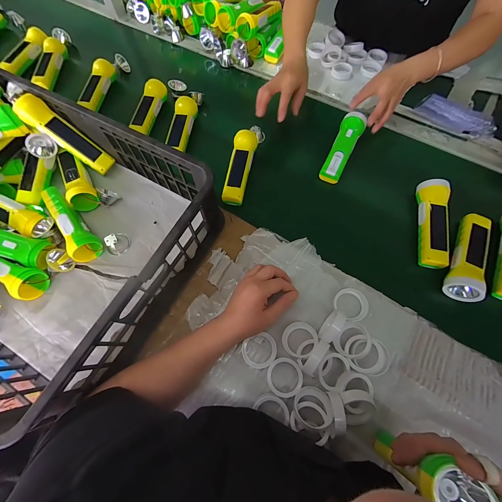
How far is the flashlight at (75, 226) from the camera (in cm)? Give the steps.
Endpoints: (41, 192), (97, 258)
Physical size ≈ 16.2 cm
Size in pixels = √((97 − 41)² + (258 − 192)²) = 87 px
Focal length ≈ 240 px
Depth = focal length × physical size / size in pixels = 240 × 16.2 / 87 = 44.7 cm
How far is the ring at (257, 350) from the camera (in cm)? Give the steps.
Endpoints: (261, 332), (261, 369)
Physical size ≈ 5.8 cm
Size in pixels = 369 − 332 = 37 px
Depth = focal length × physical size / size in pixels = 240 × 5.8 / 37 = 37.6 cm
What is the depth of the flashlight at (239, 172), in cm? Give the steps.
Endpoints: (248, 129), (232, 205)
Physical size ≈ 16.6 cm
Size in pixels = √((248 − 232)² + (205 − 129)²) = 78 px
Depth = focal length × physical size / size in pixels = 240 × 16.6 / 78 = 51.1 cm
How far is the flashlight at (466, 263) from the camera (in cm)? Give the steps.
Endpoints: (482, 215), (461, 301)
Physical size ≈ 15.7 cm
Size in pixels = √((482 − 461)² + (301 − 215)²) = 89 px
Depth = focal length × physical size / size in pixels = 240 × 15.7 / 89 = 42.3 cm
